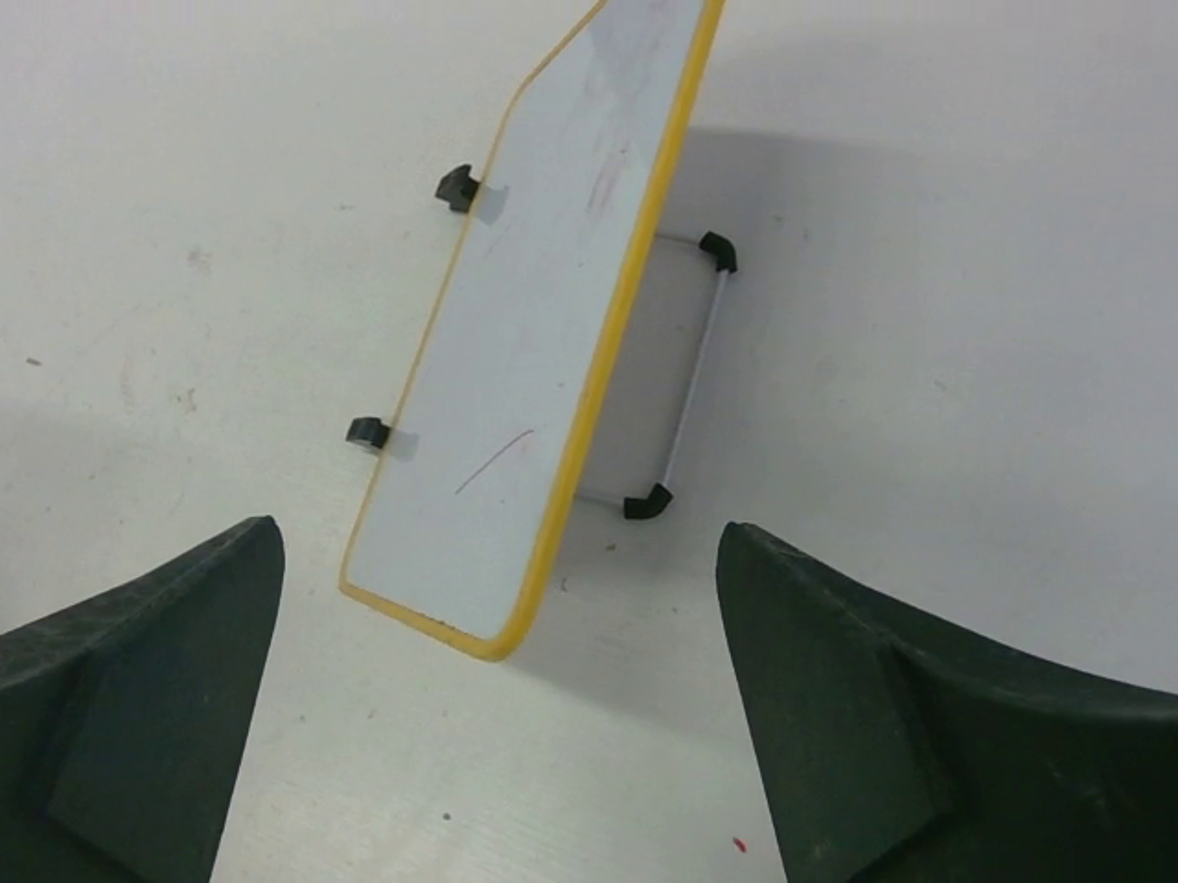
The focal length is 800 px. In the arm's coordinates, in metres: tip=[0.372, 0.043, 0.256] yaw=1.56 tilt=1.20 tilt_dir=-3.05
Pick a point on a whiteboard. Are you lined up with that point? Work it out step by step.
Whiteboard: at (457, 534)
Where the gripper would land if lowered straight down: (628, 639)
Error right in the picture ≈ -0.047 m
Error up in the picture ≈ 0.027 m
Picture right, in the arm's axes = (cos(yaw), sin(yaw)) = (cos(1.56), sin(1.56)) = (0.011, 1.000)
Picture up, in the arm's axes = (-sin(yaw), cos(yaw)) = (-1.000, 0.011)
Move = error right · picture right + error up · picture up = -0.047 · (0.011, 1.000) + 0.027 · (-1.000, 0.011) = (-0.028, -0.047) m
New position = tip + move = (0.372, 0.043) + (-0.028, -0.047) = (0.344, -0.004) m
Distance to move = √((-0.028)² + (-0.047)²) = 0.055 m
Lined up (within 0.02 m)? 0.055 ≥ 0.02, so no
